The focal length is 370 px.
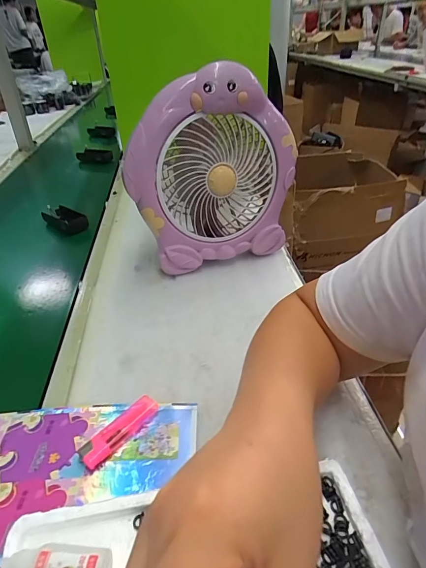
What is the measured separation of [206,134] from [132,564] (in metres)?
0.476

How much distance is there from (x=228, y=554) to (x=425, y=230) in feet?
0.755

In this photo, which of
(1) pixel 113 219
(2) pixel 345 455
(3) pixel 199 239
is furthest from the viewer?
(1) pixel 113 219

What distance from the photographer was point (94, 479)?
12.19 inches

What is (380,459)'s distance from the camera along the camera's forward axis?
318 millimetres

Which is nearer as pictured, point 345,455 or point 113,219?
point 345,455

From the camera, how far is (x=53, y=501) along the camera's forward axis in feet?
0.971

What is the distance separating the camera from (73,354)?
438 mm

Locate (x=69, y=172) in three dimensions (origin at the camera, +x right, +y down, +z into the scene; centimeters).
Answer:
(-41.7, -32.3, 106.1)

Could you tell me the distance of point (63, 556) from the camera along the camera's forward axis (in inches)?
9.16

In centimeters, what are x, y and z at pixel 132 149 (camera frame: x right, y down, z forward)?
(-10.2, -17.0, 46.3)

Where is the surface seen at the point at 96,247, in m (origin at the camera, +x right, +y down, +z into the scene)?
(-0.206, -0.065, 0.645)

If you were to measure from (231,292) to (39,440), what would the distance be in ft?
0.985

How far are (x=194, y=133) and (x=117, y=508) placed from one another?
43.3 cm

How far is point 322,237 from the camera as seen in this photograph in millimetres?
1373

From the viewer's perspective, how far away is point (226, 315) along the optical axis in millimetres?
486

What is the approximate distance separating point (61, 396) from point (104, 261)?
263mm

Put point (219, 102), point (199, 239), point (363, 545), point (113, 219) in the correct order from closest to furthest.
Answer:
1. point (363, 545)
2. point (219, 102)
3. point (199, 239)
4. point (113, 219)

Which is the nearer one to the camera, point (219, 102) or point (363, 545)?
point (363, 545)

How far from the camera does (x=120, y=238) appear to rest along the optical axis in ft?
2.197

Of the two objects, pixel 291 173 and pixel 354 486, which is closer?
pixel 354 486

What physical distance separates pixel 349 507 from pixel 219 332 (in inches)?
9.20

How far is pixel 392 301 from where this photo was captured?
0.889ft
